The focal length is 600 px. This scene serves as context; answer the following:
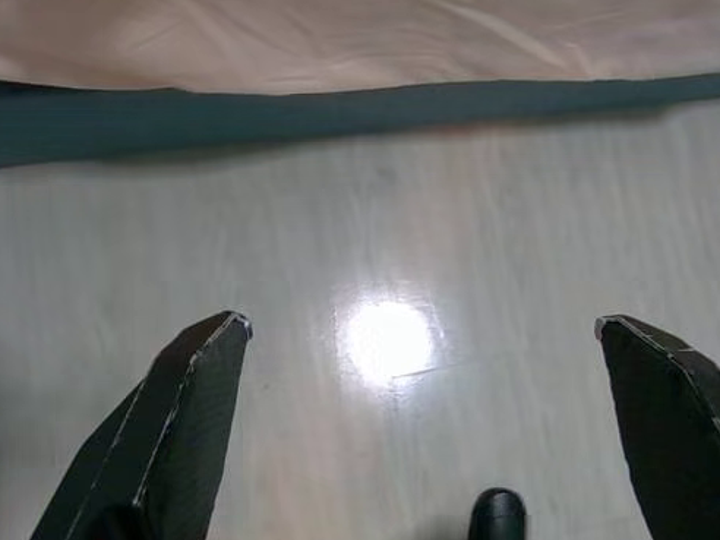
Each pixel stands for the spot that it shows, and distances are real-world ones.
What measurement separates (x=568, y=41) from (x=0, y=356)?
611mm

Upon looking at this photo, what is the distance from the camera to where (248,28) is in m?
0.409

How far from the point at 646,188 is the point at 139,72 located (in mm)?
636

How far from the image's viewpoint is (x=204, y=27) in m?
0.397

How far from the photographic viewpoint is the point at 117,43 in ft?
1.285

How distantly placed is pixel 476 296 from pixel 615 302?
0.601 feet

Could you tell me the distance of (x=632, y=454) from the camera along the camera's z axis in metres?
0.095

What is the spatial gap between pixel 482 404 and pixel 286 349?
0.233 meters

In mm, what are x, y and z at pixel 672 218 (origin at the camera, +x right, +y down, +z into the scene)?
(415, -68, 772)

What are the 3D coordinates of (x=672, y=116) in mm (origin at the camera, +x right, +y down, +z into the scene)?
(432, -212, 800)

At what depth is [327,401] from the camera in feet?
2.177

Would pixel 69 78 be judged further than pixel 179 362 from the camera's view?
Yes

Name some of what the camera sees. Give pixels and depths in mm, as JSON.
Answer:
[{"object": "pale wood floor", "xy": [398, 258], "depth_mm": 701}]

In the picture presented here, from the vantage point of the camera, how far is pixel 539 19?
44.8 cm

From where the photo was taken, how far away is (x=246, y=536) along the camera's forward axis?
62.9cm

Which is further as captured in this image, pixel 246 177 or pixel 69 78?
pixel 246 177

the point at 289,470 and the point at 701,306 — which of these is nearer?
the point at 289,470

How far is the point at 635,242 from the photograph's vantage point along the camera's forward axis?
0.755 metres
